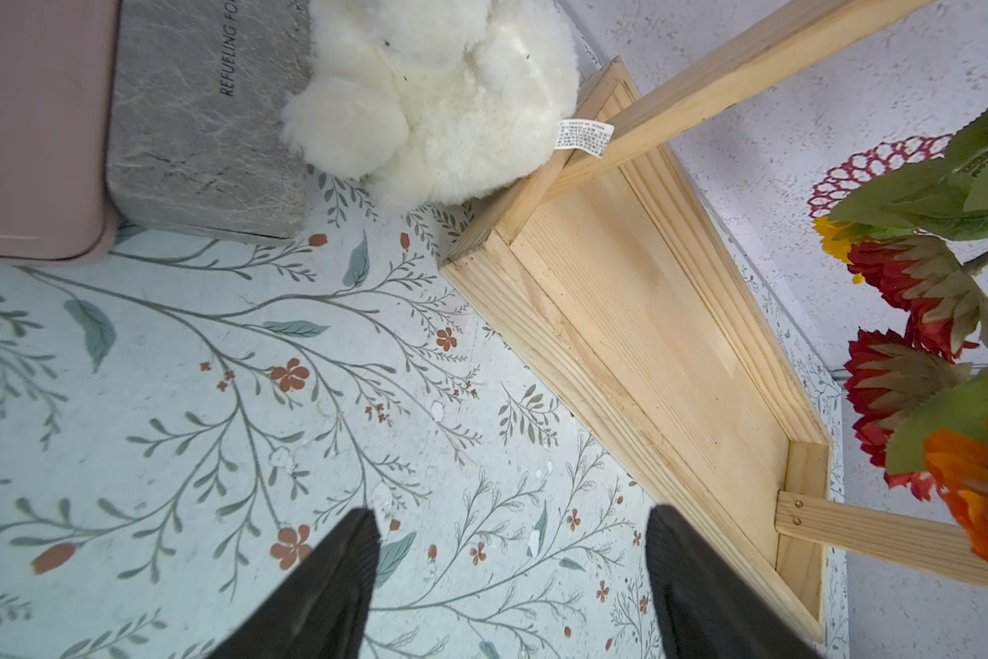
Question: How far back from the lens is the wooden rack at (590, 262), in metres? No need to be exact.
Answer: 0.34 m

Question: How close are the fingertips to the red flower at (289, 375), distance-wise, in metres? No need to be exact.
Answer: 0.15 m

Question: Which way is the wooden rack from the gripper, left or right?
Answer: Right

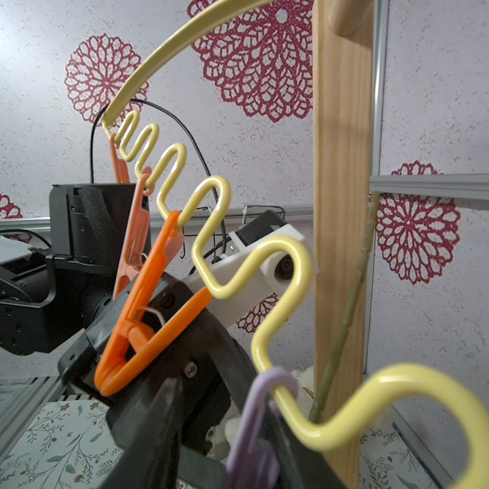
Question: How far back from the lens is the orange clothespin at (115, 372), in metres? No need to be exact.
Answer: 0.12 m

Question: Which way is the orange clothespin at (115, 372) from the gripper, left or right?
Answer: Left

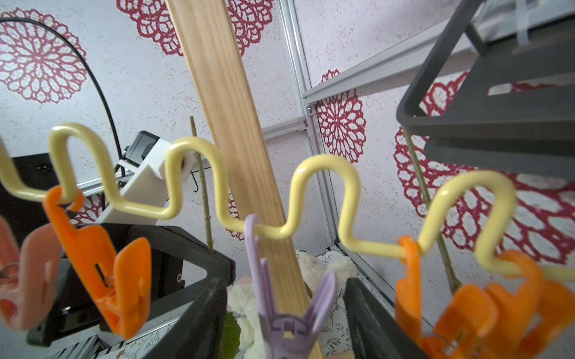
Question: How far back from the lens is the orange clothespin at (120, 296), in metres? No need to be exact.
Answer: 0.09 m

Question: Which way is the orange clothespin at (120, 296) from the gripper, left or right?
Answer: Left

